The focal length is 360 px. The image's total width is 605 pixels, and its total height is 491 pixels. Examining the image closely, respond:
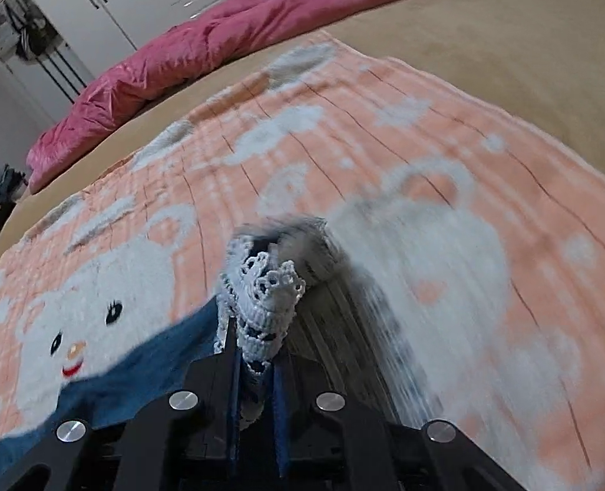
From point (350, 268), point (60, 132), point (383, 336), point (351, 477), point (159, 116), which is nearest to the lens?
point (351, 477)

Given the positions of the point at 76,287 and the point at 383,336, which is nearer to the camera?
the point at 383,336

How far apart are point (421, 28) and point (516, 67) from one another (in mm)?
242

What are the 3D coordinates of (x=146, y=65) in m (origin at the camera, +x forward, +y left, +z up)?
(0.860, 0.425, 0.514)

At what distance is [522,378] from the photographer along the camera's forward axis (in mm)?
159

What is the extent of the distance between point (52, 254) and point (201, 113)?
1.254ft

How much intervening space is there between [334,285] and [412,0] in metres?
0.722

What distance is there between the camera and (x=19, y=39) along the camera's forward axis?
2084 mm

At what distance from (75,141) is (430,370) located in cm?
116.3

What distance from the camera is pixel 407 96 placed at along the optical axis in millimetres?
382

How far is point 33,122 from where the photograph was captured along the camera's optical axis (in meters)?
2.608

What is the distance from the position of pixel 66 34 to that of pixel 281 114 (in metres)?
2.576

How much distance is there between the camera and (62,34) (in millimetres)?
1881

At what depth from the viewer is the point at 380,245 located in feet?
0.877

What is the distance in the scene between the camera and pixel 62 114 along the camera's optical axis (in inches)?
108.58

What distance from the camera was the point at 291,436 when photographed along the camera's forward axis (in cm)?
6.9

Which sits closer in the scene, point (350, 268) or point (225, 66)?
point (350, 268)

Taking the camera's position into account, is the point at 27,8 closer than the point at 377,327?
No

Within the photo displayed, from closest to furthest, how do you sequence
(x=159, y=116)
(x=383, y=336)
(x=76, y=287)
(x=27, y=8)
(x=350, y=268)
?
(x=383, y=336) → (x=350, y=268) → (x=76, y=287) → (x=159, y=116) → (x=27, y=8)

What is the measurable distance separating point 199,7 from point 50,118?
1.899 m

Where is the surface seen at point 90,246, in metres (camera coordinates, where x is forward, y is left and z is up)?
(0.495, 0.329, -0.002)

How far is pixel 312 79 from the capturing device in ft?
1.673

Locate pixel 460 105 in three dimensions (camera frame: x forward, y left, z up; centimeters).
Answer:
(33.1, -16.9, 14.3)
